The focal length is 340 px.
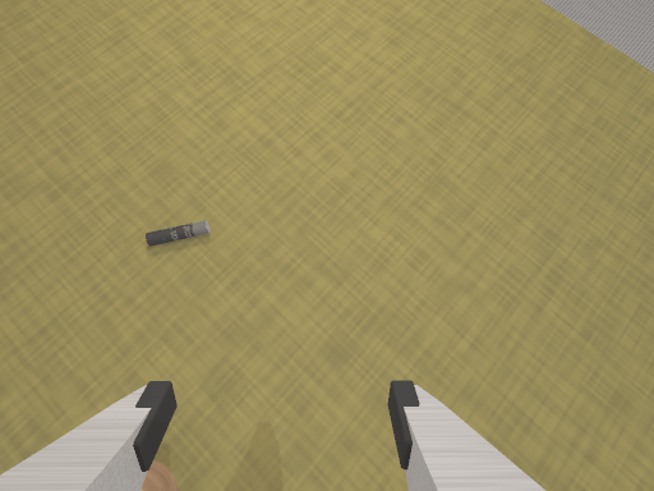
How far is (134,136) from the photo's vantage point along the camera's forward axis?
28.7cm

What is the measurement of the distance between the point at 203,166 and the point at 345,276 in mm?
146

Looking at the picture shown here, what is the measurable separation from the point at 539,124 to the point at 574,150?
3.7cm

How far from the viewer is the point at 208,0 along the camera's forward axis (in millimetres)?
335

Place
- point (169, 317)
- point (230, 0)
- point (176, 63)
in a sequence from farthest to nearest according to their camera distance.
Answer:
point (230, 0), point (176, 63), point (169, 317)

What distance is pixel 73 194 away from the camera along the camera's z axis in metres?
0.269

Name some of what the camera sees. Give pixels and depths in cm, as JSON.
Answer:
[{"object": "battery", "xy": [178, 233], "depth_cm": 25.3}]

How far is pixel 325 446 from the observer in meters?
0.224

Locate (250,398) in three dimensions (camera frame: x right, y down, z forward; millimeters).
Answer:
(-51, 102, 231)

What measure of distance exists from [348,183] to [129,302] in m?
0.187

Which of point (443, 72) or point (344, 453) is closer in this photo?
point (344, 453)

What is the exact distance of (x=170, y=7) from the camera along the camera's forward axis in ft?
1.083

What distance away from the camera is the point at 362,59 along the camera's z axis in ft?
1.055

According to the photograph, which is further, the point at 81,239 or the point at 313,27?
the point at 313,27

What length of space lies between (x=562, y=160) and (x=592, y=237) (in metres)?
0.071

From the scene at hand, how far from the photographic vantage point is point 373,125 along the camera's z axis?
300 millimetres

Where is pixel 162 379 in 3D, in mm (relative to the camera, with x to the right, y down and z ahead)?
(-111, 90, 232)

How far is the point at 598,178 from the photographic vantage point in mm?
294
